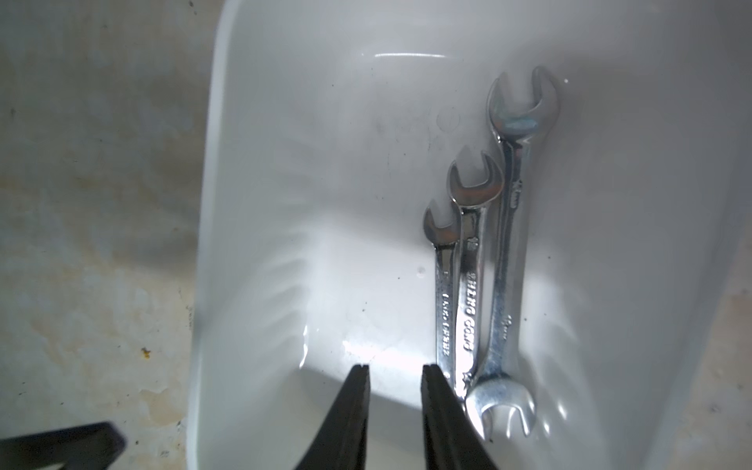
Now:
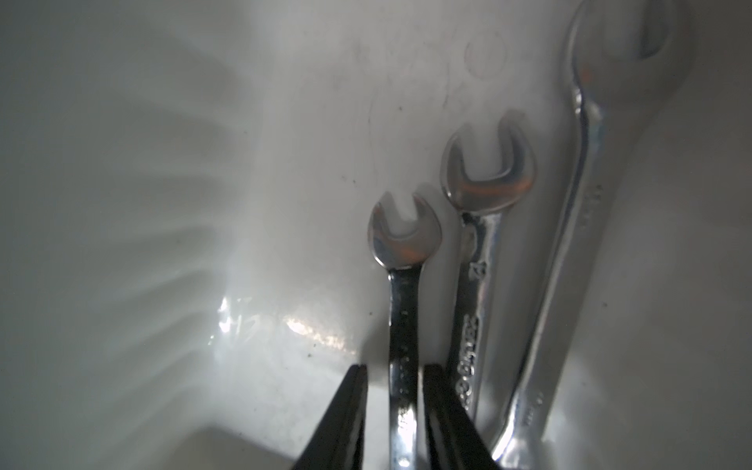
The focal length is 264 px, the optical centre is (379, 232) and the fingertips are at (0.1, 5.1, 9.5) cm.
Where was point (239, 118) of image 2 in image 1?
[320, 172]
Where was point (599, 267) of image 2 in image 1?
[534, 230]
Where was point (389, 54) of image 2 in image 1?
[395, 127]
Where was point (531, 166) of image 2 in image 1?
[498, 176]
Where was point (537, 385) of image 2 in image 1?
[507, 311]
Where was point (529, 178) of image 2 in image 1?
[499, 182]
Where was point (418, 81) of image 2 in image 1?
[413, 138]
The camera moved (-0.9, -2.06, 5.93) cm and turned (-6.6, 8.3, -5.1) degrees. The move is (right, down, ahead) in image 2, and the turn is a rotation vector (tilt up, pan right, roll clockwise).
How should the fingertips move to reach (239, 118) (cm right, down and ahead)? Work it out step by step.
Match in image 1: (320, 172)
Lens distortion: small
Without the rotation = (320, 172) rotated by (6.6, -8.3, 5.1) degrees = (283, 128)
Disparity in x = 283 - 239 = 44 px
Pixels from centre = 283 - 379 = -96 px
Depth = (focal length * move right - pixels from centre * move ahead) / disparity = (264 * (-0.9) - (-96) * 5.93) / 44 = (-237.6 - (-569.28)) / 44 = 331.68 / 44 = 7.5 cm
Right of the camera: about -4.0 cm
Down from the camera: about -3.0 cm
From the fingertips = (right, down, depth) - fingertips = (-4.0, -3.0, 7.5) - (0.1, 5.1, 9.5) = (-4.1, -8.1, -2.0) cm
Between the fingers? no
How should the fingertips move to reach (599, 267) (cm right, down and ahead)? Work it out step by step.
Match in image 1: (534, 230)
Lens distortion: small
Without the rotation = (534, 230) rotated by (6.6, -8.3, 5.1) degrees = (488, 212)
Disparity in x = 488 - 599 = -111 px
Pixels from centre = 488 - 379 = 109 px
Depth = (focal length * move right - pixels from centre * move ahead) / disparity = (264 * (-0.9) - 109 * 5.93) / (-111) = (-237.6 - 646.37) / (-111) = -883.97 / (-111) = 8.0 cm
Right of the camera = (x - centre x) * depth / focal length = (599 - 379) * 8.0 / 264 = 6.7 cm
Down from the camera = (y - centre y) * depth / focal length = (267 - 232) * 8.0 / 264 = 1.1 cm
From the fingertips = (right, down, depth) - fingertips = (6.7, 1.1, 8.0) - (0.1, 5.1, 9.5) = (6.6, -4.0, -1.5) cm
Between the fingers? no
